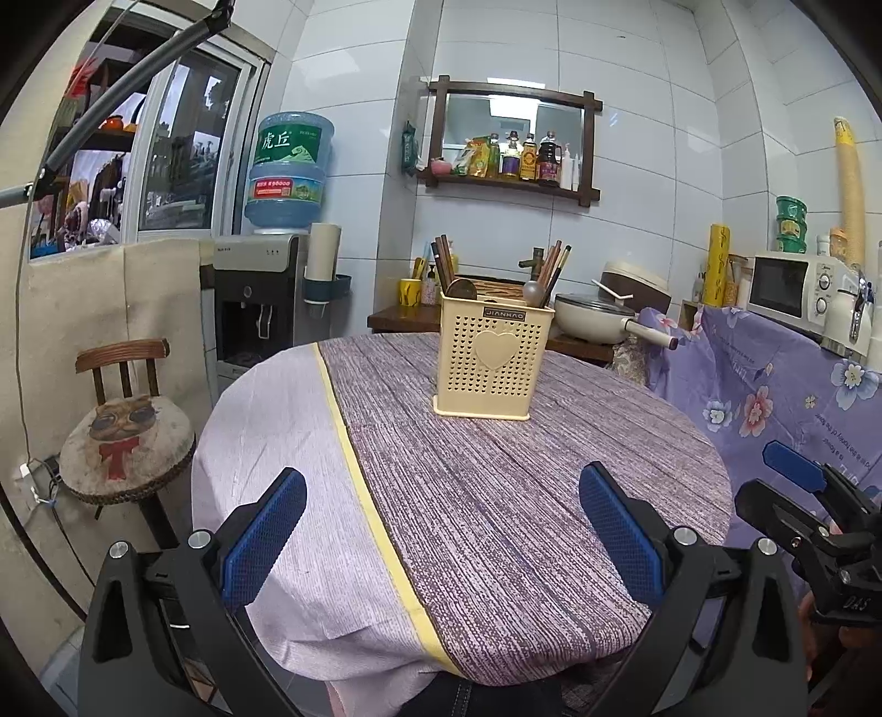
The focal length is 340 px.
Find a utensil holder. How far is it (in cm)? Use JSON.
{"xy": [491, 347], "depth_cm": 41.2}
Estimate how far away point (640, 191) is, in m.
1.152
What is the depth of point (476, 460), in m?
0.349
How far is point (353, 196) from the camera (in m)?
1.005
